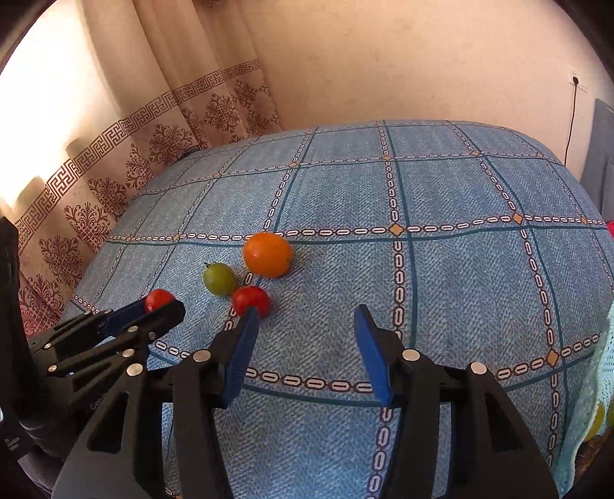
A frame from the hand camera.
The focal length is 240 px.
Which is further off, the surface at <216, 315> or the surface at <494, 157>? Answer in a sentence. The surface at <494, 157>, it's more distant.
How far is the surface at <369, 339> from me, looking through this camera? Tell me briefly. 94 mm from the camera.
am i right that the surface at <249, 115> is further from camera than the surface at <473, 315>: yep
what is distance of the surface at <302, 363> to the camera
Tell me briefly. About 144 mm.
